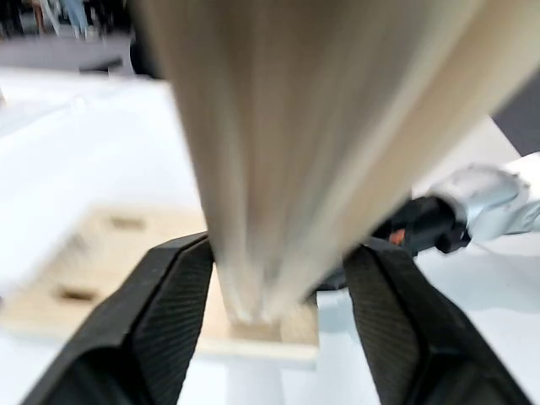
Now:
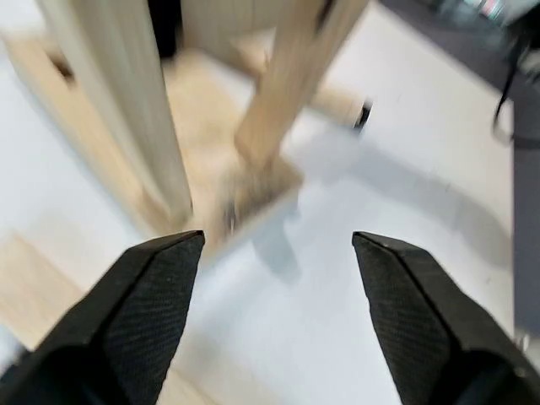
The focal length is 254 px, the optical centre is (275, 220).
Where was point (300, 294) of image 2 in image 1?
out of view
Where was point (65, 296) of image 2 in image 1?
out of view
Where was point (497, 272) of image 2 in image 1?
out of view
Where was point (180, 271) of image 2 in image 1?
on the gripper
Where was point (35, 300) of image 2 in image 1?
out of view
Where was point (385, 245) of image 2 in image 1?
on the gripper
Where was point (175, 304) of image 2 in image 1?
on the gripper
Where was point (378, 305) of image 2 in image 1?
on the gripper
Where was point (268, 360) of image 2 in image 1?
out of view
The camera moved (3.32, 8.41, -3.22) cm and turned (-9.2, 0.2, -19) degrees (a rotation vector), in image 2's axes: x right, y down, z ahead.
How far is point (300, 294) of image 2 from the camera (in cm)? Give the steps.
Match in image 1: out of view, so can't triangulate
Depth: about 21.2 cm
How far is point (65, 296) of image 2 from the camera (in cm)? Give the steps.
Match in image 1: out of view, so can't triangulate
Depth: about 14.8 cm
